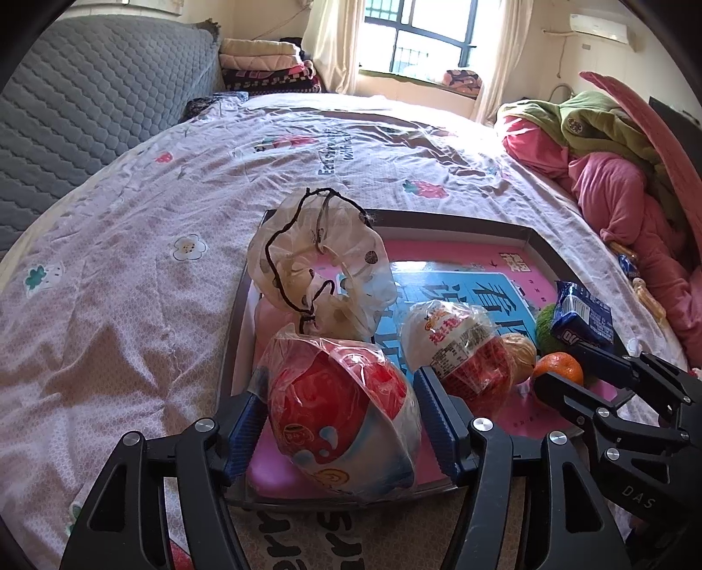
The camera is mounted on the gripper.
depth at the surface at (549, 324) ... 16.5 centimetres
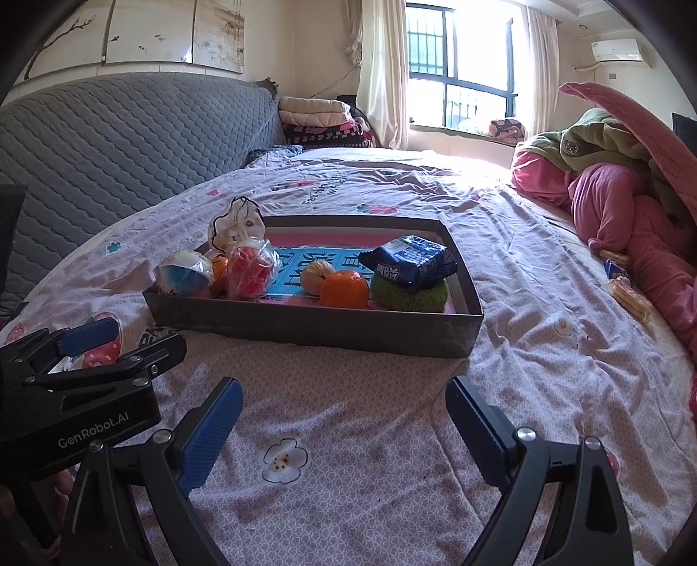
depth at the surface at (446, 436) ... 13.3 centimetres
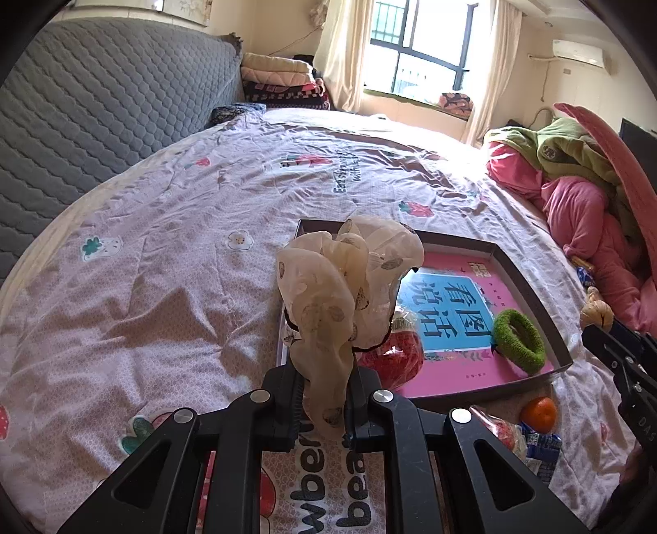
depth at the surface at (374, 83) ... 244.4 centimetres
